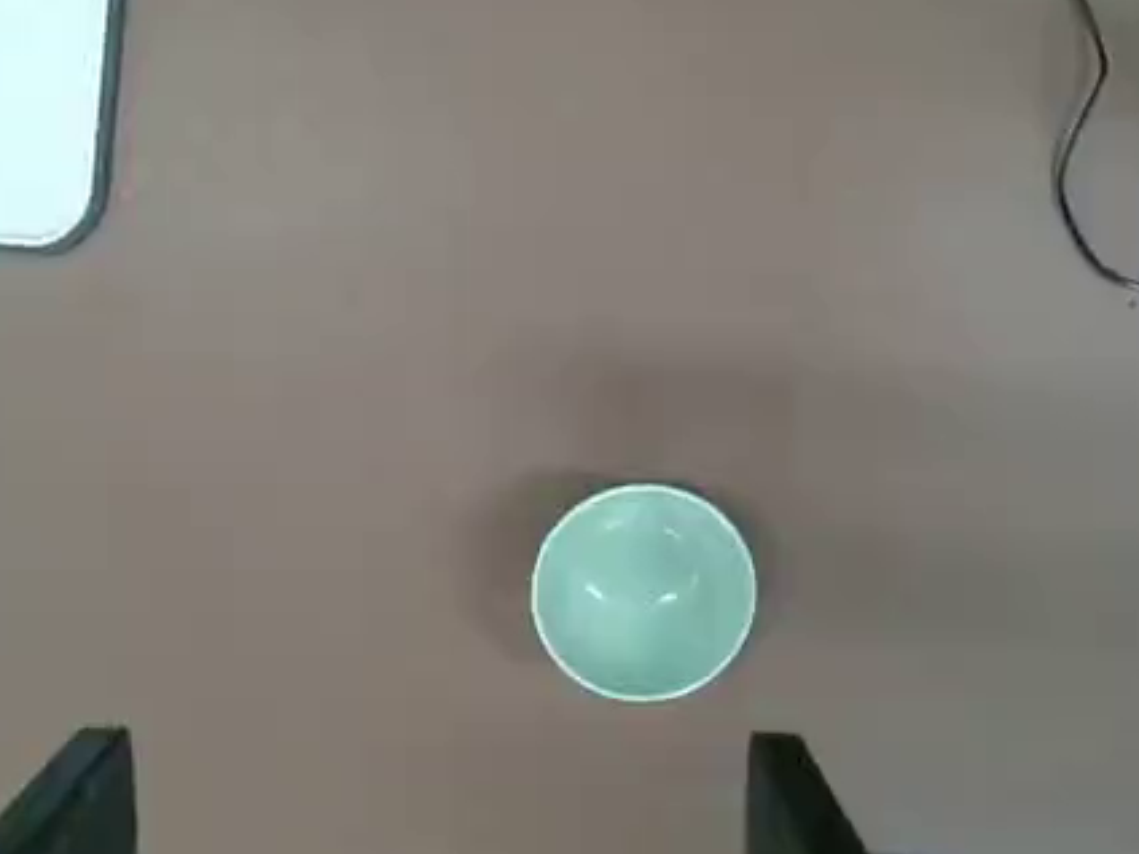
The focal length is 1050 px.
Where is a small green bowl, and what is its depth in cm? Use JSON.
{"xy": [643, 573], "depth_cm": 59.4}
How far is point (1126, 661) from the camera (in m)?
0.612
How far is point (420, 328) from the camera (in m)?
0.596
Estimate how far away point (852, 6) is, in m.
0.568
